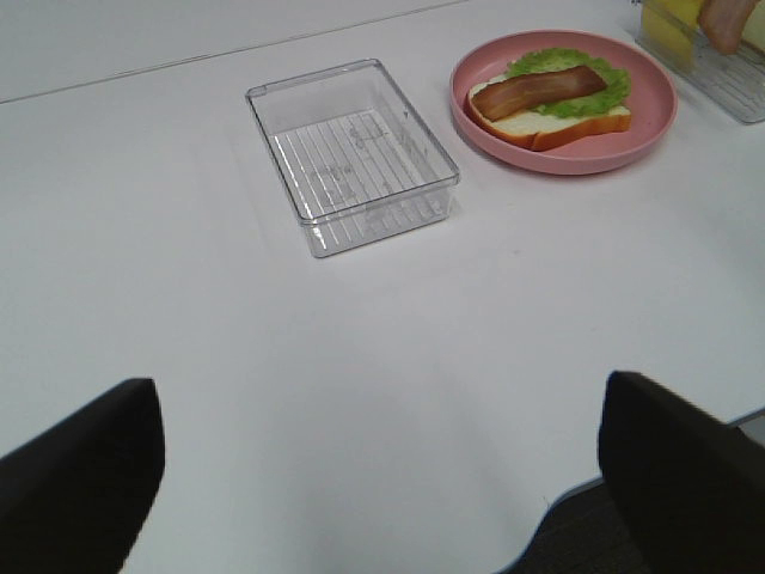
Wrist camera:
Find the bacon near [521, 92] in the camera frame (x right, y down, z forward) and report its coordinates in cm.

(13.2, -15.8, 55.5)

